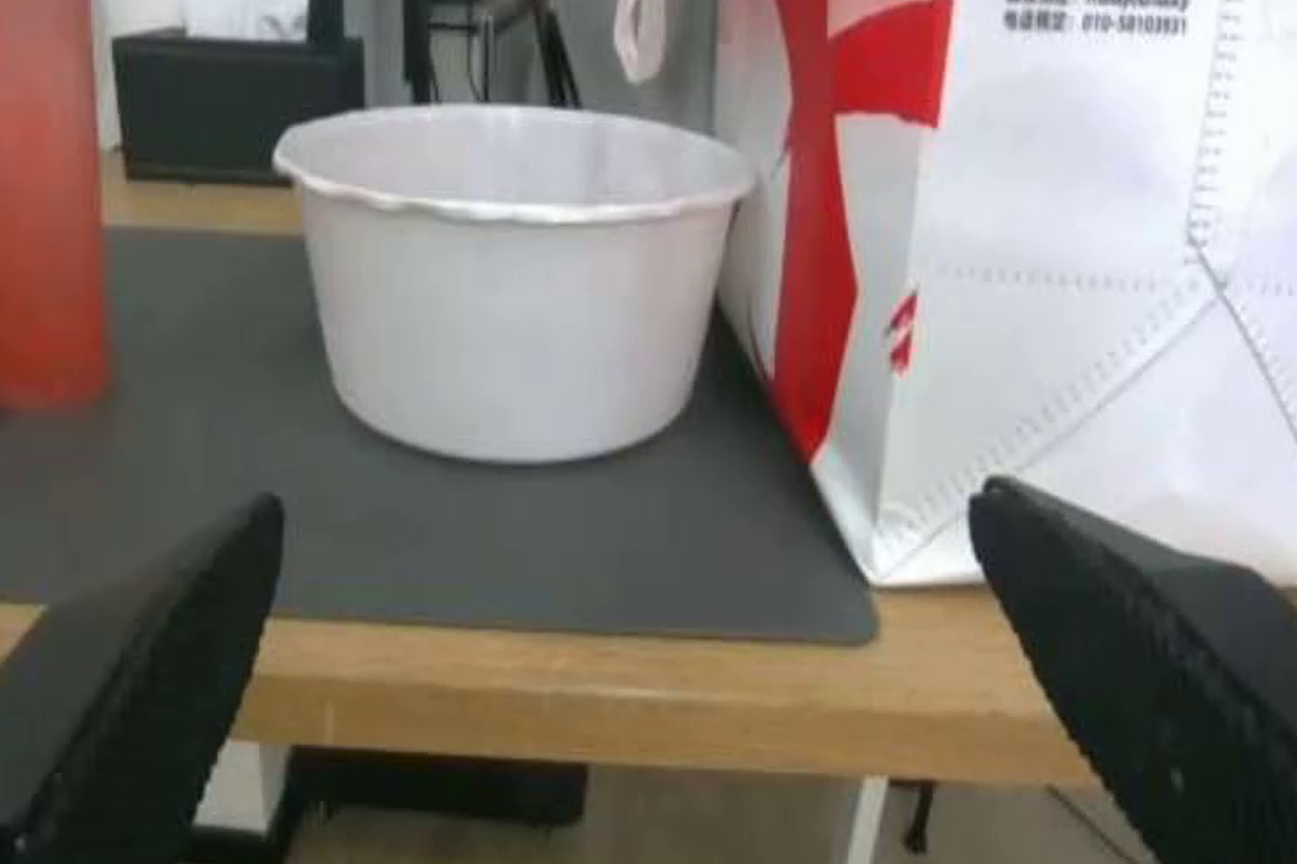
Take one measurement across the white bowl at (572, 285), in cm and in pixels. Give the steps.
Real size ≈ 18.0 cm
Opposite edges: (314, 279), (714, 289)
Size in pixels = √((714 − 314)² + (289 − 279)²) = 400 px
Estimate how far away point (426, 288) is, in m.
0.346
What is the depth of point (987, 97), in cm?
27.2
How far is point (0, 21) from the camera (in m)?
0.343
